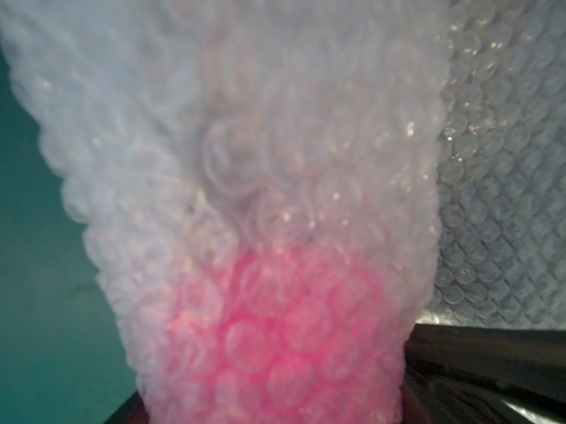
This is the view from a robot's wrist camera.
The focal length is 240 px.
### Estimate the camera's range to pixel column 13, row 132.
136 mm from the camera.

### For this image, determine the depth of pixel column 451, row 308.
I'd say 120 mm.

### For my depth test, please say which of pixel column 388, row 382 and pixel column 37, row 224 is the farther object.
Pixel column 37, row 224 is more distant.

### What's the distance to pixel column 510, row 312 from the camera position?
Close to 116 mm.

### Can you tell if pixel column 552, row 198 is more than 50 mm away from the camera?
yes

### camera to pixel column 530, row 77 distance pls
Close to 93 mm.

